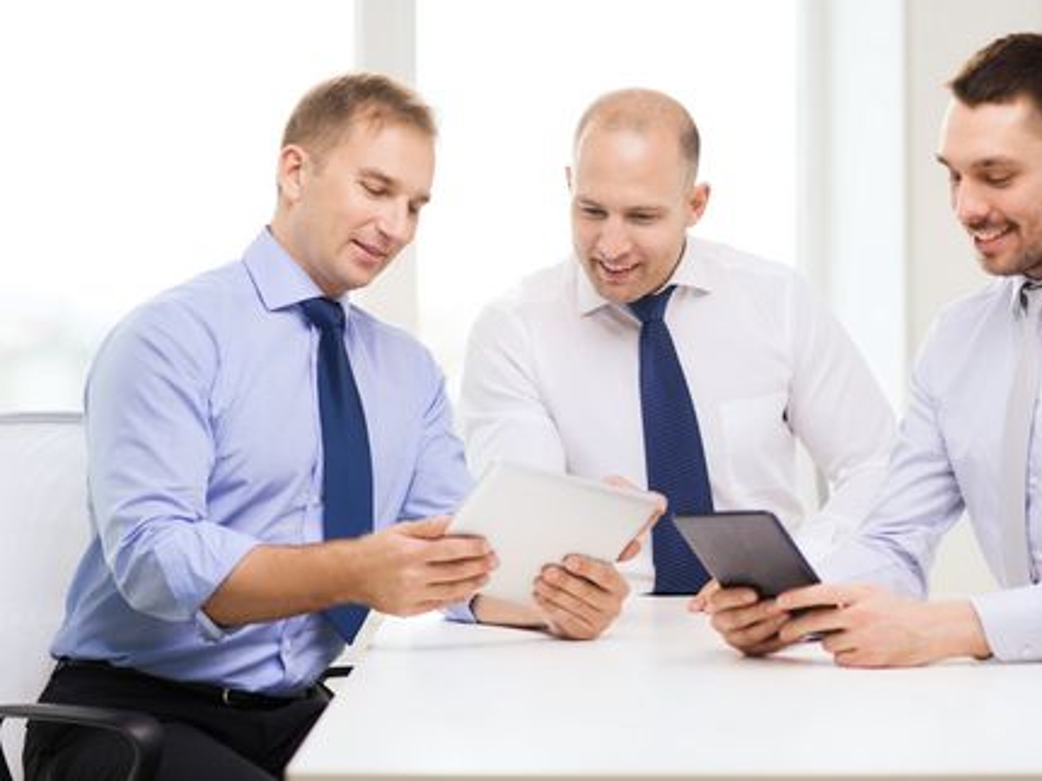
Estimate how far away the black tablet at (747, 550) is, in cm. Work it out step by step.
Opposite edges: (673, 518), (820, 581)
Real span: about 21.0 cm
Apparent span = sqrt((820 - 673)^2 + (581 - 518)^2) = 160 px
Focal length: about 1920 px
Depth = focal length * real span / apparent span = 1920 * 21.0 / 160 = 252.0 cm
